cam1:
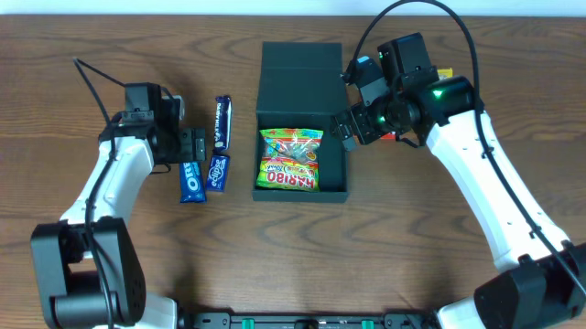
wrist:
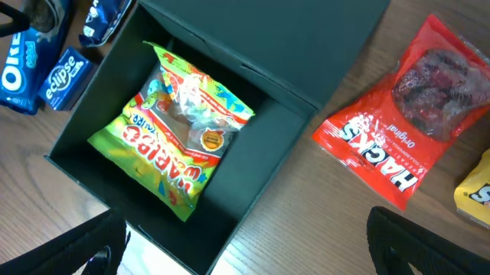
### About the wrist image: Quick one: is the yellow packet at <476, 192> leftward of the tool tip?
No

